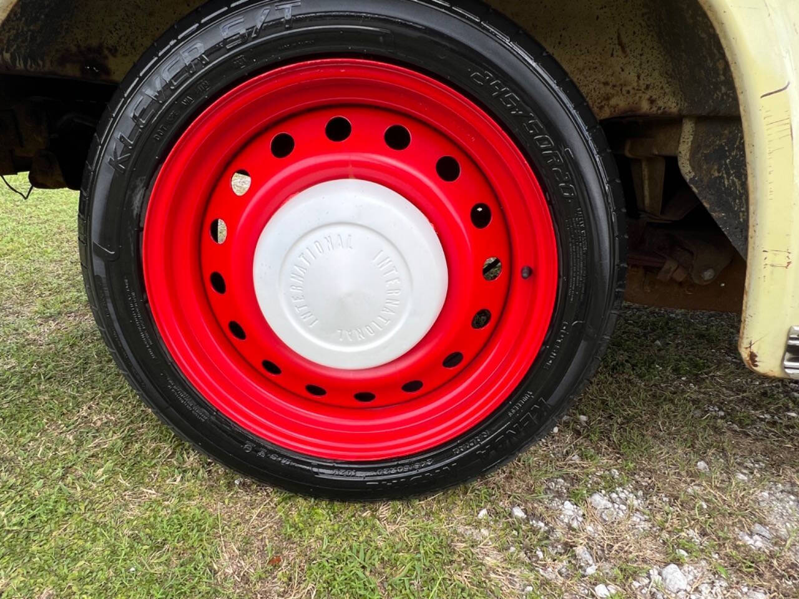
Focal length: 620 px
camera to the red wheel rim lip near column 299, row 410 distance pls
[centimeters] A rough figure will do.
~90 centimeters
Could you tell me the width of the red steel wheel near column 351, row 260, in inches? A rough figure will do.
~22 inches
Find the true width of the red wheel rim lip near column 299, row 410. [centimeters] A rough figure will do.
~56 centimeters
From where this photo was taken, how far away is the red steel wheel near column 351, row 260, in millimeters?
~787 millimeters
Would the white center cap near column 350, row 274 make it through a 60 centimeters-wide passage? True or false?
true
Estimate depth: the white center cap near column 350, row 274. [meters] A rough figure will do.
~0.79 meters
